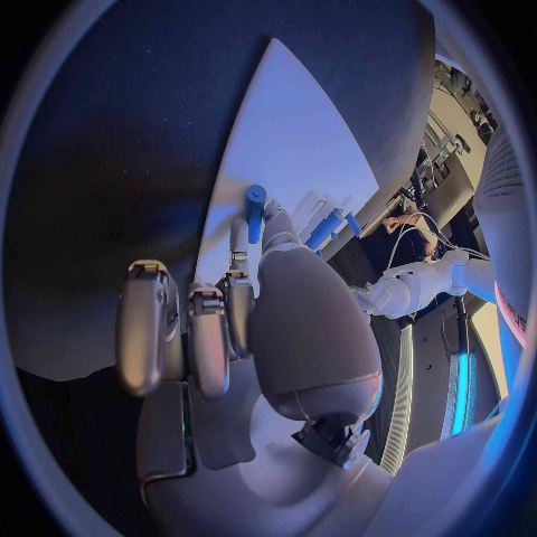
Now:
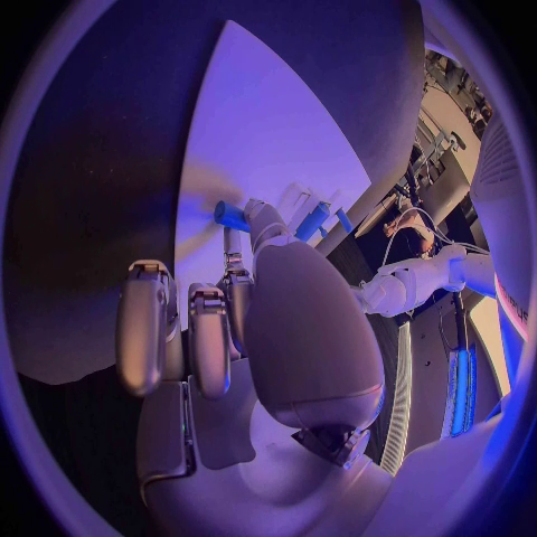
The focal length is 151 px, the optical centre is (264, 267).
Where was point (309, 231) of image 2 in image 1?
[322, 235]
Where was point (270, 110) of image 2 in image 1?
[300, 126]
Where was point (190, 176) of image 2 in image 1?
[224, 184]
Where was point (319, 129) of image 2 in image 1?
[338, 142]
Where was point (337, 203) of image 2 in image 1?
[348, 207]
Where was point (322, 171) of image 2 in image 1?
[337, 180]
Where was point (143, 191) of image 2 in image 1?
[176, 196]
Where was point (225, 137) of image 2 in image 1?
[259, 149]
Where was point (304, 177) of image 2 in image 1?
[322, 186]
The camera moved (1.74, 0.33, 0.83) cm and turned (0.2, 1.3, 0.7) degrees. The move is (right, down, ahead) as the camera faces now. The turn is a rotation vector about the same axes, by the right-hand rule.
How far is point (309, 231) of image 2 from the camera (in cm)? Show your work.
In image 1: (322, 235)
Lens distortion: too large to triangulate
Estimated depth ≈ 19.0 cm
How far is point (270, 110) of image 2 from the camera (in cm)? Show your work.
In image 1: (300, 126)
Lens distortion: too large to triangulate
Estimated depth ≈ 7.5 cm
